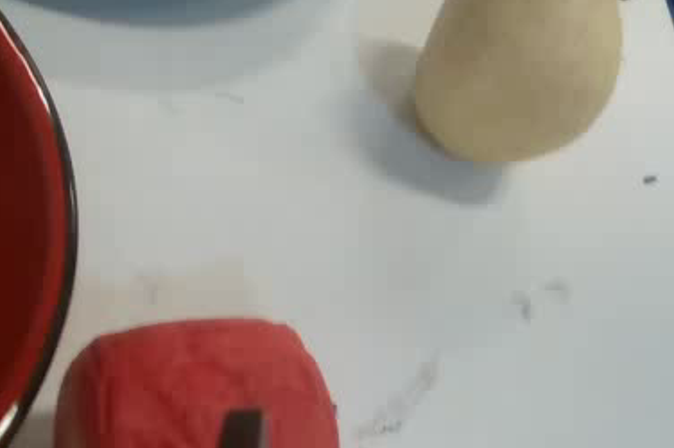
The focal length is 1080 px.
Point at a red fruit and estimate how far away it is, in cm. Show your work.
Pixel: (147, 398)
Edges: (54, 440), (337, 435)
Apparent span = sqrt((337 - 54)**2 + (440 - 435)**2) = 283 px
Actual span ~ 7.1 cm
Depth = focal length * actual span / apparent span = 1080 * 7.1 / 283 = 27.1 cm
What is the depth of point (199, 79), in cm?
38.6
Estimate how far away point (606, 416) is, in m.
0.392
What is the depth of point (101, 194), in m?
0.344
